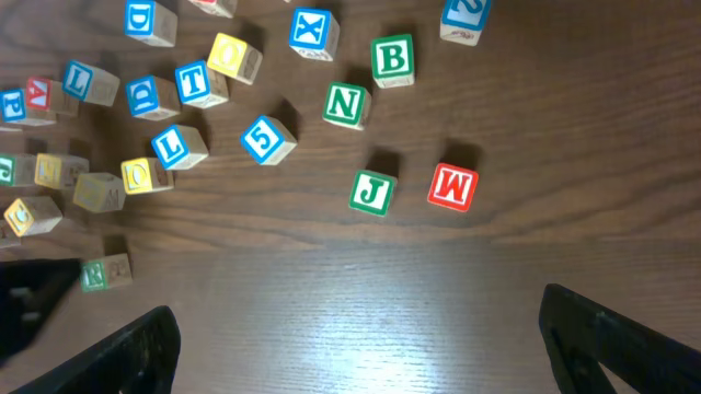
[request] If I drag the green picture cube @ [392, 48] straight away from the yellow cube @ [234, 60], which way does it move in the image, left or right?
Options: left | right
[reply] right
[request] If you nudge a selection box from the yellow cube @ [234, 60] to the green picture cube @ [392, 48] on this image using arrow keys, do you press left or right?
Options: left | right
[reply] right
